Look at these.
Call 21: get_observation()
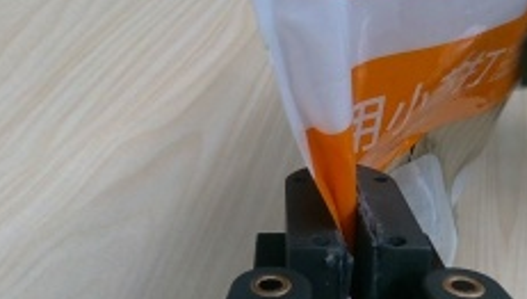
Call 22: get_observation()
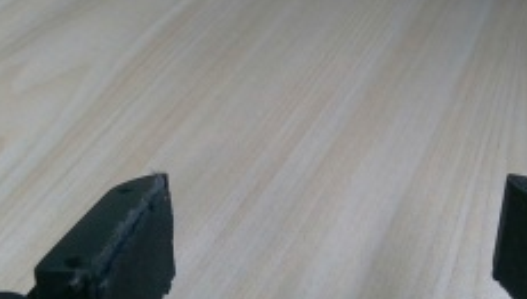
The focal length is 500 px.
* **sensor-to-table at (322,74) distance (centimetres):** 20.0
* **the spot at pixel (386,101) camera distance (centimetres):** 19.2
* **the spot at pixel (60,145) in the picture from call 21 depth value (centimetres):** 23.9
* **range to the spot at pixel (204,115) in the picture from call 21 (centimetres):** 27.3
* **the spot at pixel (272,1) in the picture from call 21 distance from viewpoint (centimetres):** 7.2
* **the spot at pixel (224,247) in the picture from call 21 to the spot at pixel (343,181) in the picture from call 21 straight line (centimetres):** 13.5
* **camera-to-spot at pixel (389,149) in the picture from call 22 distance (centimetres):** 17.8
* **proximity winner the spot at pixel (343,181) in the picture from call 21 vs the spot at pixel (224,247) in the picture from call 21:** spot at pixel (343,181) in the picture from call 21
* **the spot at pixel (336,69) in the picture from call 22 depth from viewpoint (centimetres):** 20.2
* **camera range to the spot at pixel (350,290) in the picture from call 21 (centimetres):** 8.7
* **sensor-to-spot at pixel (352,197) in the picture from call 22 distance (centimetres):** 16.5
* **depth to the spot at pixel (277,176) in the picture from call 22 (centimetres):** 17.0
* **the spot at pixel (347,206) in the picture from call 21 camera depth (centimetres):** 8.9
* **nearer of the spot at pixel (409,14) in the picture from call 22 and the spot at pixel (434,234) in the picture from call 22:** spot at pixel (434,234) in the picture from call 22
